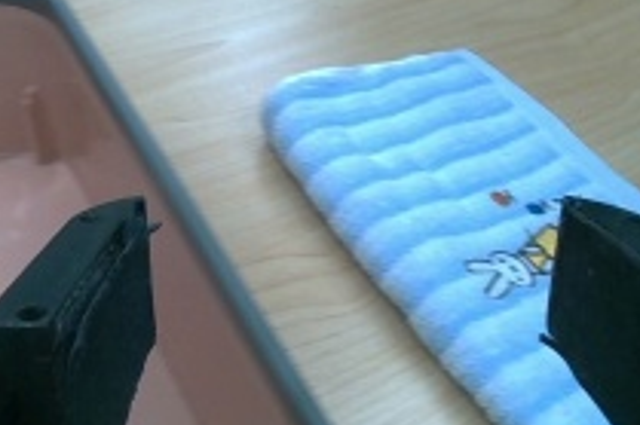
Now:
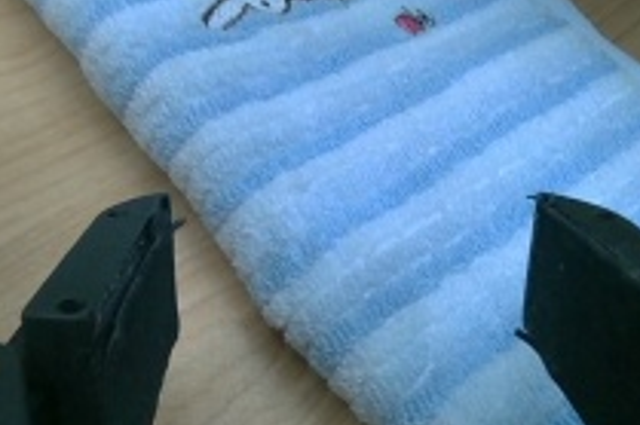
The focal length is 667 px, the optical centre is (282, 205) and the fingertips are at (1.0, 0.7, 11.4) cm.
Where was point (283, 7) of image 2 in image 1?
[531, 281]
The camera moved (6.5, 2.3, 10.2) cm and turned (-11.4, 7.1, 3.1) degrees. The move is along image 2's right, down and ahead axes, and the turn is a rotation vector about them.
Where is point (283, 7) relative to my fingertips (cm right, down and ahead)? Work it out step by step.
Match in image 1: (531, 281)
Lens distortion: small
Corrected for the turn = (531, 281) rotated by (11.4, -7.1, -3.1) degrees = (440, 136)
Disparity in x = 440 - 283 = 157 px
Pixels from centre = 440 - 282 = 158 px
Depth = (focal length · move right - pixels from centre · move ahead) / disparity = (667 · 6.5 - 158 · 10.2) / 157 = (4335.5 - 1611.6) / 157 = 2723.9 / 157 = 17.3 cm
Right of the camera = (x - centre x) · depth / focal length = (283 - 282) · 17.3 / 667 = 0.0 cm
Down from the camera = (y - centre y) · depth / focal length = (7 - 205) · 17.3 / 667 = -5.1 cm
Offset = (right, down, depth) - fingertips = (0.0, -5.1, 17.3) - (1.0, 0.7, 11.4) = (-1.0, -5.8, 5.9) cm
Would closing now pinch that exact spot? no
